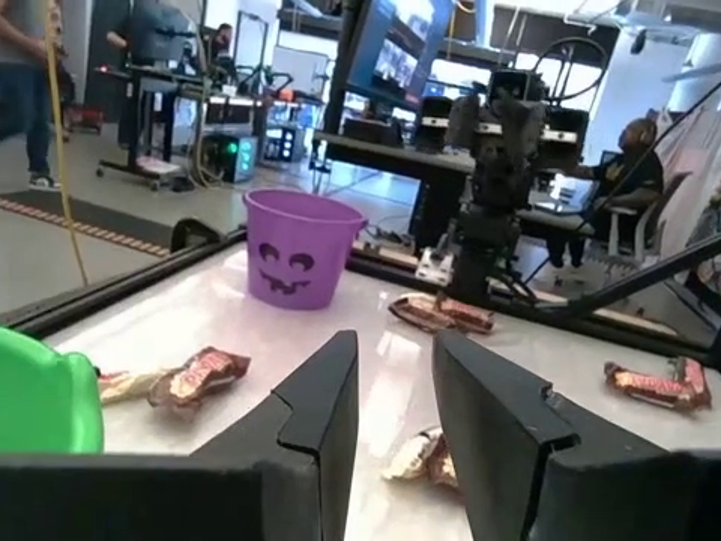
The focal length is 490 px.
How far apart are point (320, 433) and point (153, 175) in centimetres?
529.0

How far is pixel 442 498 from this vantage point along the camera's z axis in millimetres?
345

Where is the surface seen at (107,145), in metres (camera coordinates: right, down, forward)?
(-3.083, -1.527, 5.837)

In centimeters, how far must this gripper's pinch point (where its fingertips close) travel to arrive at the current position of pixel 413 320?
50.3

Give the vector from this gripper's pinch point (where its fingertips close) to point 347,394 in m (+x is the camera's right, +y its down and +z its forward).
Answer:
(-0.010, 0.000, -0.028)

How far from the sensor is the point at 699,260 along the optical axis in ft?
2.136

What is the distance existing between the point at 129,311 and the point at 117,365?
4.08 inches

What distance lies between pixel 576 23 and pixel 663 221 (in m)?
2.411

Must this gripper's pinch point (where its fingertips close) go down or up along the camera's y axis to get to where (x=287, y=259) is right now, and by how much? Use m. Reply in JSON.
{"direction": "up", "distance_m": 0.033}

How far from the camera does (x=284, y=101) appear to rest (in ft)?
18.708

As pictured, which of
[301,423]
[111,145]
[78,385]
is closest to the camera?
[301,423]

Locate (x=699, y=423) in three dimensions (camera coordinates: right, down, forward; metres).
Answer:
(0.367, 0.165, 0.530)

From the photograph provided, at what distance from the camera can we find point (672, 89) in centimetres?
512.1

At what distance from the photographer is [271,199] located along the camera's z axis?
634mm

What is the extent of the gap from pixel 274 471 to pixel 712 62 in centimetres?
647.0

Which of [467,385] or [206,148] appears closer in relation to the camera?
[467,385]

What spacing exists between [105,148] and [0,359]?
6.378 metres

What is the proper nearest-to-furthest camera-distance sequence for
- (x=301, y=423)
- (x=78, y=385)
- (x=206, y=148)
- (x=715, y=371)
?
(x=301, y=423)
(x=78, y=385)
(x=715, y=371)
(x=206, y=148)

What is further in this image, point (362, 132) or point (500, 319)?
point (362, 132)

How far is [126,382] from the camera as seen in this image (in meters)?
0.370

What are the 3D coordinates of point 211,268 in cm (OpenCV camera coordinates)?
(-20.3, -0.3, 65.5)

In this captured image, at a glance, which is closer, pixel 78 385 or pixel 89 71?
pixel 78 385

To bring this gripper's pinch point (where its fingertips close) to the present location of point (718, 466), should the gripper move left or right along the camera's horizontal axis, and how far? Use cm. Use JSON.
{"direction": "right", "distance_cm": 1.8}

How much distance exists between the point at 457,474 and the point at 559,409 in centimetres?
2.7

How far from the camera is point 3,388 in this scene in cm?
18.4

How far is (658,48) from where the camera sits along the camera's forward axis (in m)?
5.111

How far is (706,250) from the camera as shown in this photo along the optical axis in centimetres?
64.6
